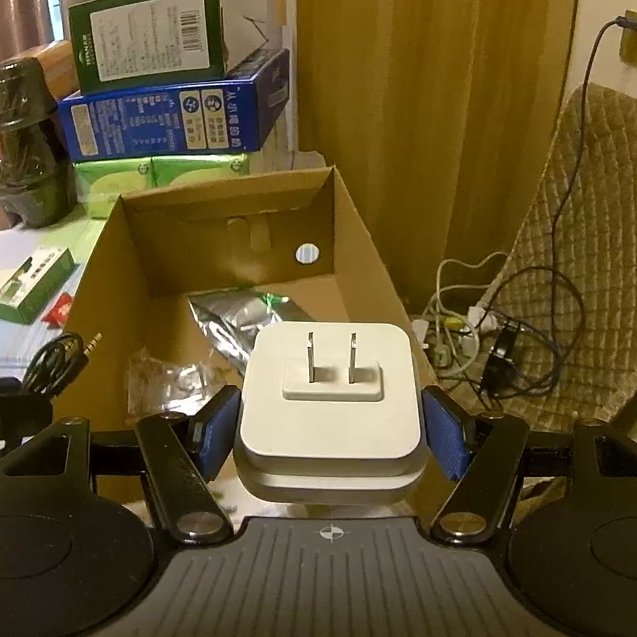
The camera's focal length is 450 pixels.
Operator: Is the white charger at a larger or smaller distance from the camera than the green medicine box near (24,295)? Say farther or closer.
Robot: closer
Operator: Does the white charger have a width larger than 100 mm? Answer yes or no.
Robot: No.
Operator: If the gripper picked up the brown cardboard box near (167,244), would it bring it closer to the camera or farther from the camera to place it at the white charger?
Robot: closer
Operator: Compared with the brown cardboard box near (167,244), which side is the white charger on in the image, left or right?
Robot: right
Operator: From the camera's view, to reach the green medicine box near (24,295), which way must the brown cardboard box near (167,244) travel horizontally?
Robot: left
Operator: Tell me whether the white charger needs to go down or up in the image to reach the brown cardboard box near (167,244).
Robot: up
